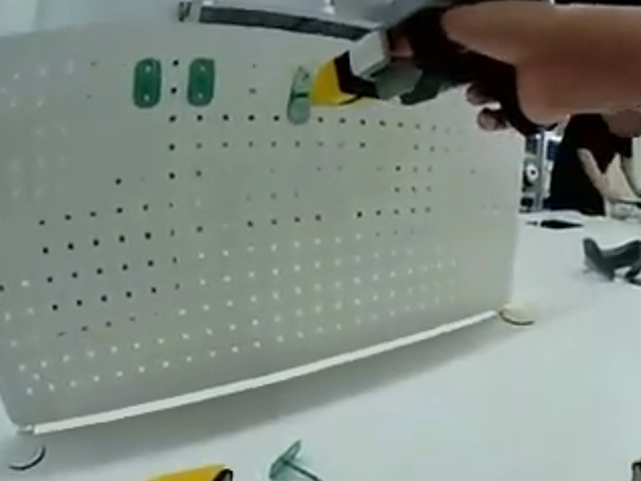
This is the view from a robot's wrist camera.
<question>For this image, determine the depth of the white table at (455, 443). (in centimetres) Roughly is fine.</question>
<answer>34 centimetres.</answer>
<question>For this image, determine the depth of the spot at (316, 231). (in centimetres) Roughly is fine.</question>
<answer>46 centimetres.</answer>
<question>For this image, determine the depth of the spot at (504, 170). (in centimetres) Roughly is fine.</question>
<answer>58 centimetres.</answer>
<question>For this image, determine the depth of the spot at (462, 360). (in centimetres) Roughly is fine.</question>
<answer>49 centimetres.</answer>
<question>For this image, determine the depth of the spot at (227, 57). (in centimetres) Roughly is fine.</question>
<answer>38 centimetres.</answer>
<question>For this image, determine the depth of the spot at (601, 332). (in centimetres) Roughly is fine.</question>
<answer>54 centimetres.</answer>
